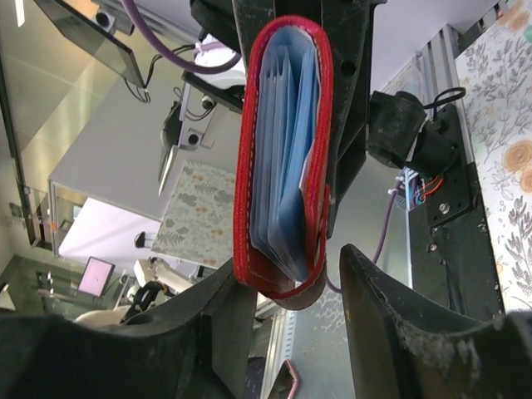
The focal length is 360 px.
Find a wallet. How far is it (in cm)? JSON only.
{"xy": [281, 195], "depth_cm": 9.5}
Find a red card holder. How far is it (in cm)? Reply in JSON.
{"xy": [257, 273], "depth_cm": 10.3}
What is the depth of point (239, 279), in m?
0.10
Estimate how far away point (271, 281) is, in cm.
10.8
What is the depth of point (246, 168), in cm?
9.9
